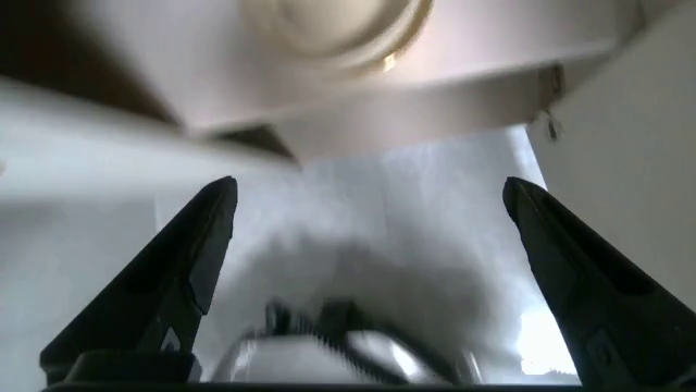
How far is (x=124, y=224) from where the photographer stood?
2.582ft

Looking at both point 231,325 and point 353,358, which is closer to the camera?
point 353,358

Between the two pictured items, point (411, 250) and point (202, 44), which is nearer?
point (202, 44)

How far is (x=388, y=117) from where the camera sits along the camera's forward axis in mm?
624

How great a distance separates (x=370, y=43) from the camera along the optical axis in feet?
1.05

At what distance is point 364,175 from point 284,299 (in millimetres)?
330

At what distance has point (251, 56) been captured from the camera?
356 millimetres

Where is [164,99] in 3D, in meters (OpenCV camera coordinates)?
(-0.187, -0.099, 0.368)

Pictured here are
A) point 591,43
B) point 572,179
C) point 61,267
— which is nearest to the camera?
point 591,43

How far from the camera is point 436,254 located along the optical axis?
721 millimetres

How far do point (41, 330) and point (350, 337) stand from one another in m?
0.55

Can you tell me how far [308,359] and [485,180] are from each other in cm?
46.3

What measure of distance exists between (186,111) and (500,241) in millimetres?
592

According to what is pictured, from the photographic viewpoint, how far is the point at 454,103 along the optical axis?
0.60 metres

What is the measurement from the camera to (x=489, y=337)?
694 millimetres

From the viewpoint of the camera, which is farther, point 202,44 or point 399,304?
point 399,304

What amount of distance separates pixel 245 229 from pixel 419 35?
0.62 meters

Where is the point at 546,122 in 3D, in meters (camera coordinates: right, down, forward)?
(0.288, -0.104, 0.509)

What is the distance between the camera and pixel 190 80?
365 millimetres

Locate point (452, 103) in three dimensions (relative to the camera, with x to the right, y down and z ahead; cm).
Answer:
(18.0, -15.3, 59.8)

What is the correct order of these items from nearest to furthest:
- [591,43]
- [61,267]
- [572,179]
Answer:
[591,43]
[572,179]
[61,267]

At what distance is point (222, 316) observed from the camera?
833 mm

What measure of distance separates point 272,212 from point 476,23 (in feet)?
1.97
